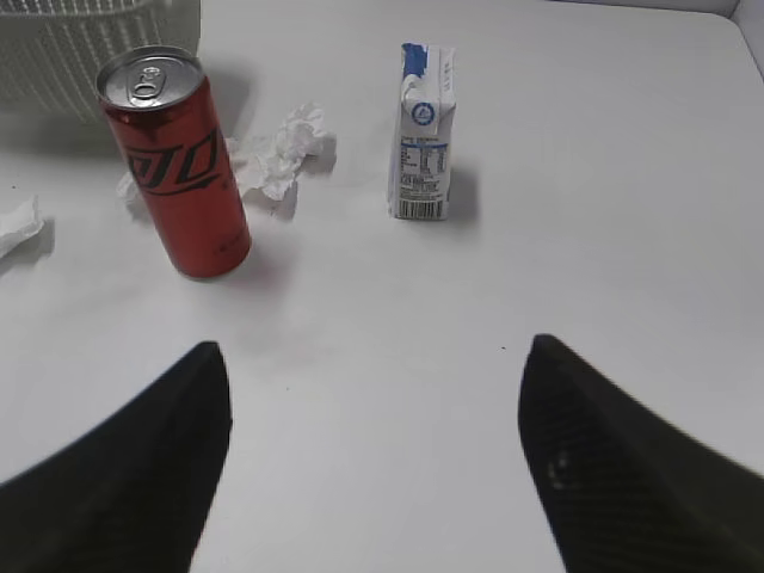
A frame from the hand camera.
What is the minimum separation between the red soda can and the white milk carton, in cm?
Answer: 10.0 cm.
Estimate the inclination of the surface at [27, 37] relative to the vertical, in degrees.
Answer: 5°.
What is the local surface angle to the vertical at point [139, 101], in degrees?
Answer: 80°.
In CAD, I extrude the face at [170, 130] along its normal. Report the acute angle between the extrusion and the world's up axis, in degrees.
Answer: 87°.
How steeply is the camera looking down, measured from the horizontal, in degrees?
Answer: 54°.
